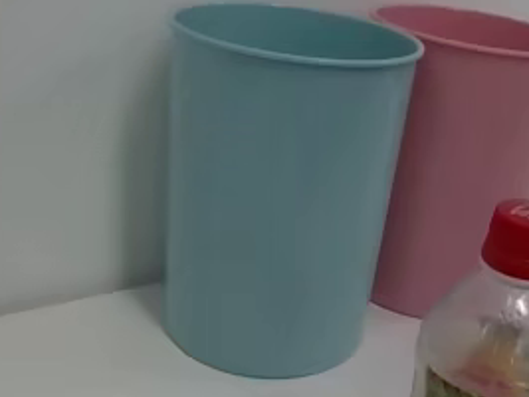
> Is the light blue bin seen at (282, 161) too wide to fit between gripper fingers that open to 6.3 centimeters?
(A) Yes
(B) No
A
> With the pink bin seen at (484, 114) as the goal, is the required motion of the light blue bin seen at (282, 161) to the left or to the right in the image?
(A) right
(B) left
A
